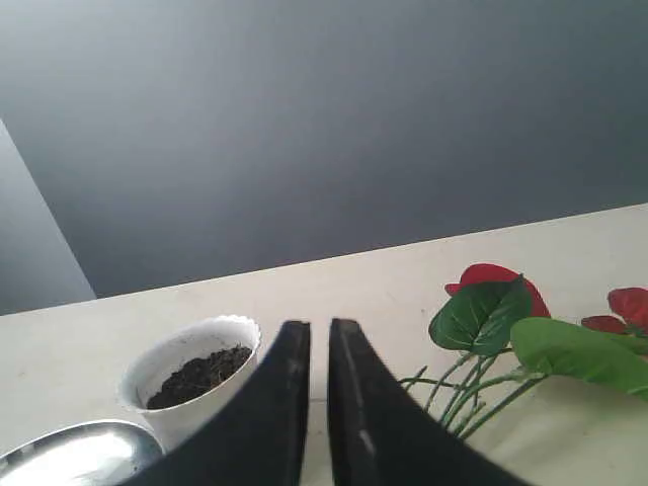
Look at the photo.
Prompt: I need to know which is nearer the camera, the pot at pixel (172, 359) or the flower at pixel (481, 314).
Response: Looks like the flower.

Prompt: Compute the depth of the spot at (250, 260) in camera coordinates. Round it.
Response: 45 in or so.

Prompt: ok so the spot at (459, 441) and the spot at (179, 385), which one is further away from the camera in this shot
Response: The spot at (179, 385) is the farther one.

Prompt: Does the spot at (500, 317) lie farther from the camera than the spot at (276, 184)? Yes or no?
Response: No.

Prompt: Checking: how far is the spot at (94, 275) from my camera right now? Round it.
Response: The spot at (94, 275) sits about 49 in away.

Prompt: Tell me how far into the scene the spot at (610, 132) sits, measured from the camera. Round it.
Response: About 35 in from the camera.

